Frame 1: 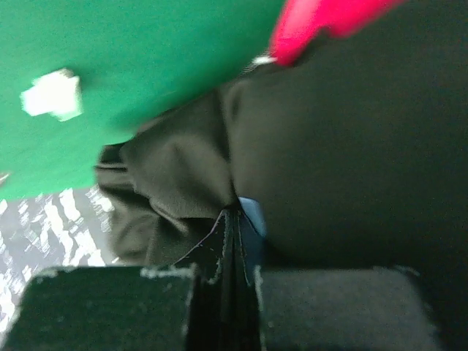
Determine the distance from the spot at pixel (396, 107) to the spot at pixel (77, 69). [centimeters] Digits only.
11.8
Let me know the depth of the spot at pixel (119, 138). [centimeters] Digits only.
18.4
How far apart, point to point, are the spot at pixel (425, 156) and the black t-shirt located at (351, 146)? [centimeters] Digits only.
2.3
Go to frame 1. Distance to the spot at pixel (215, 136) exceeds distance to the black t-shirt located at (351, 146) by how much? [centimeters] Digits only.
3.3
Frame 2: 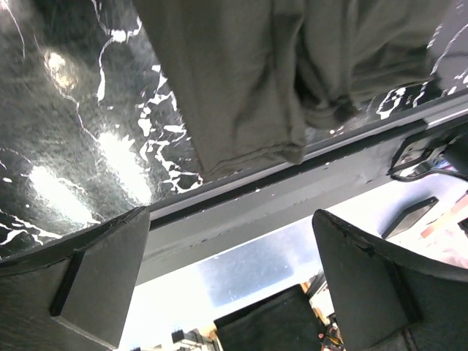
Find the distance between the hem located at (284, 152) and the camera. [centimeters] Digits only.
23.1
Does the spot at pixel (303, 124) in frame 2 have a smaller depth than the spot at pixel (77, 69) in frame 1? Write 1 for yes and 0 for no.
0
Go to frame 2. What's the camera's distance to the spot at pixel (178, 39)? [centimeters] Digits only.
15.2
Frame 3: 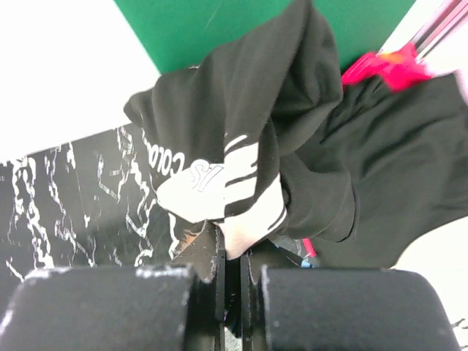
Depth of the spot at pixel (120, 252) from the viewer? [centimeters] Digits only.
41.9
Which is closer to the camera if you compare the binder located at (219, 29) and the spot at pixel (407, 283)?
spot at pixel (407, 283)
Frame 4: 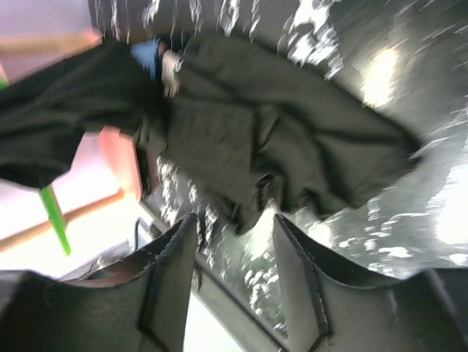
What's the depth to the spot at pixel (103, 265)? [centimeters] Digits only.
89.3
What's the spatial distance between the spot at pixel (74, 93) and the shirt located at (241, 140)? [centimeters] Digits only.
20.5
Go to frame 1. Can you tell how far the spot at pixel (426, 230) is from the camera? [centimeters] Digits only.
8.8
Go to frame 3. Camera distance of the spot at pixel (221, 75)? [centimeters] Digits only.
13.5
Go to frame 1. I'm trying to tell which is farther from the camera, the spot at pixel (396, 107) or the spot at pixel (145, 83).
spot at pixel (145, 83)
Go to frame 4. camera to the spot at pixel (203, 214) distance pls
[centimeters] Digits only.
52.0
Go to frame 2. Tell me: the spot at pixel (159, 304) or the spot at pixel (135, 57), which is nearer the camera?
spot at pixel (135, 57)
